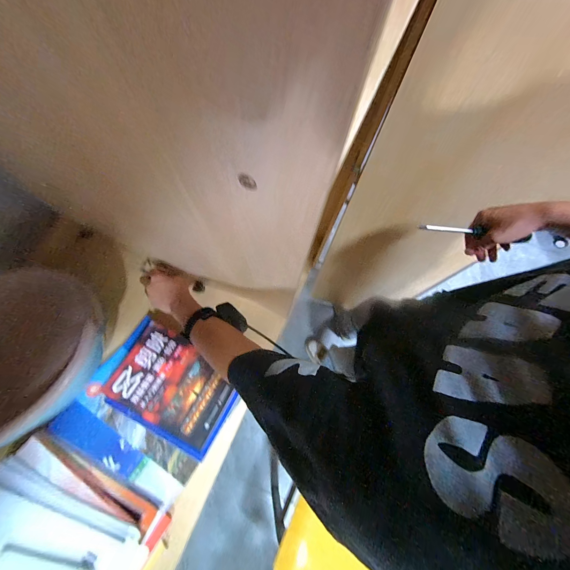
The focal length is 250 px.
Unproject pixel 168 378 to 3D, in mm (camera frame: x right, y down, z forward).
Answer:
(-244, 196, 528)

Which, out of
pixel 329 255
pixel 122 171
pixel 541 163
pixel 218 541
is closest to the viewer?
pixel 541 163

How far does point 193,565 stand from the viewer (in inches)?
40.82

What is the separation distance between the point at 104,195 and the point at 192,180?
0.676 feet

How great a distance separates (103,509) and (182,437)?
0.146 meters

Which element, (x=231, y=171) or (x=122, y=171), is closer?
(x=122, y=171)

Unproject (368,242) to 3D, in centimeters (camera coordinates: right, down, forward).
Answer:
(26.7, -13.7, 80.7)

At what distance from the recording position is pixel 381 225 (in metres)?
0.674

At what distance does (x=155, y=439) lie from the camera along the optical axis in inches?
20.07

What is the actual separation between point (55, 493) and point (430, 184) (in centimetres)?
87.4

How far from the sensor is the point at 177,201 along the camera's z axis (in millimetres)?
678

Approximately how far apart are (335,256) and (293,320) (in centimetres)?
52.4

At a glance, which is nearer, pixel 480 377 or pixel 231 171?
pixel 480 377

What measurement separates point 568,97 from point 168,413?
82.0cm

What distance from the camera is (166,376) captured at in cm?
52.9

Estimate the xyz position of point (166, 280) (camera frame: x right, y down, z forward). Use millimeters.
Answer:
(-243, -9, 517)

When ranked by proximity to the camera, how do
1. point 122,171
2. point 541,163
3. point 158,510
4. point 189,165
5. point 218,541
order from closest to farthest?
point 541,163
point 158,510
point 122,171
point 189,165
point 218,541

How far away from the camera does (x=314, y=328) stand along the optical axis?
4.325ft

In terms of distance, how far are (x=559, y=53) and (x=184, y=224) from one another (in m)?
0.741

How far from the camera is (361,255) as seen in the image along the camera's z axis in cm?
85.5

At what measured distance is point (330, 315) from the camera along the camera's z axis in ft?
4.445

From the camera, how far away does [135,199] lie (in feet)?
2.025

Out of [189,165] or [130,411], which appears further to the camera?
[189,165]
